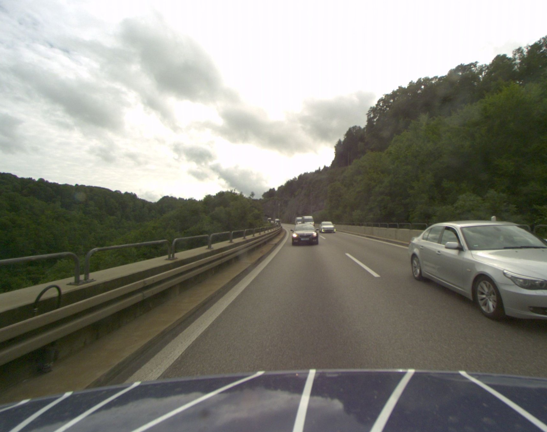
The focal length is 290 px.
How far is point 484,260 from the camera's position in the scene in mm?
5049

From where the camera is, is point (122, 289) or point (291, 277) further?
point (291, 277)

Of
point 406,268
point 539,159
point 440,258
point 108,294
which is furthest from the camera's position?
point 539,159

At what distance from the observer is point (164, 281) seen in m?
5.33

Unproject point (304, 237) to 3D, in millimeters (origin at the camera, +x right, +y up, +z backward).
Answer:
(2145, -1446, -18847)

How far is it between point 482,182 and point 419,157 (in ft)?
22.7

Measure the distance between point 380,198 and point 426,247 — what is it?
27.6m

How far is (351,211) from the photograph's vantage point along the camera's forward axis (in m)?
47.4

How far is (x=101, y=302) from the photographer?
406 centimetres

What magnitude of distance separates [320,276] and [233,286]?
2.55 metres

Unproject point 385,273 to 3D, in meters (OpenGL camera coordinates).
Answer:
(3.45, -1.76, -8.43)

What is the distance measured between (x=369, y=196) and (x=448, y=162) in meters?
16.1

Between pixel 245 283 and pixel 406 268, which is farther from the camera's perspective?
pixel 245 283

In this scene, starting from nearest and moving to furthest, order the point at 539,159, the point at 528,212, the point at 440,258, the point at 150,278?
1. the point at 150,278
2. the point at 440,258
3. the point at 528,212
4. the point at 539,159

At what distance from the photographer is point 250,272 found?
33.5ft

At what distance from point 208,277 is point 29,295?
85.2 meters

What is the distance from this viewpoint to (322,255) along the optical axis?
1352 centimetres

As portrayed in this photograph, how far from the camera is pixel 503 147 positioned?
27450mm

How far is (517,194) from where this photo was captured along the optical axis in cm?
2145

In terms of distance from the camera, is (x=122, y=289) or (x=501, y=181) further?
(x=501, y=181)

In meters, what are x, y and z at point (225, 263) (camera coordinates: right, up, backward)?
(-1.35, -1.43, -8.89)

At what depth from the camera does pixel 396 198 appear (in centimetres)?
3857

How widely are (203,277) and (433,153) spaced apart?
30.5 meters
